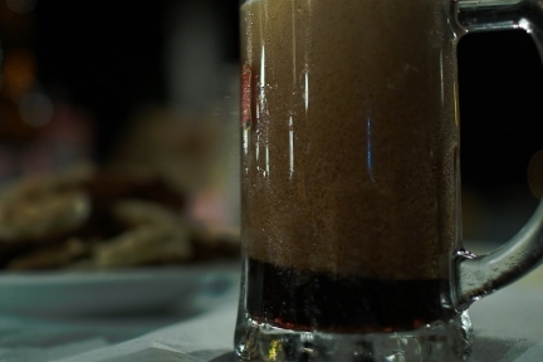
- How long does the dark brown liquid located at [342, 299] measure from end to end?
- 7.0 cm.
